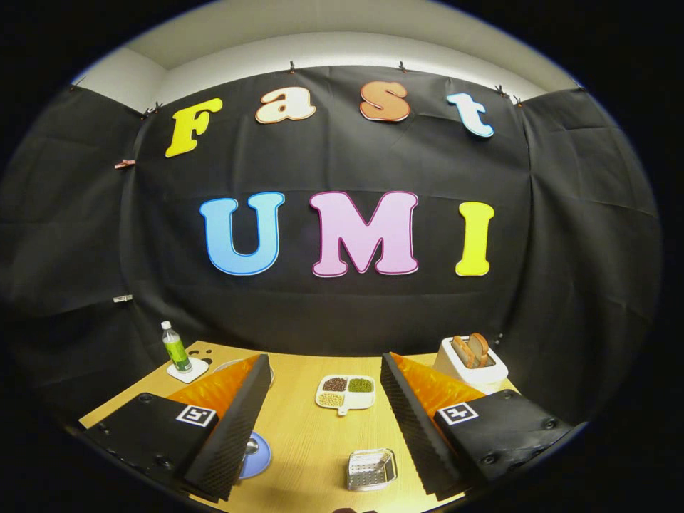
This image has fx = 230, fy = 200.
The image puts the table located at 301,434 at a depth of 36.1 cm.
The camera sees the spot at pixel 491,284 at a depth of 80.2 cm.
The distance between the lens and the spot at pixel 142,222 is 76.2 cm.
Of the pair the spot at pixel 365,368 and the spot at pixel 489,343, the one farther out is the spot at pixel 489,343.
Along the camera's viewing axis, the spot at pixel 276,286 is 78.7 cm out.
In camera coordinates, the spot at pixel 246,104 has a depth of 72.2 cm.
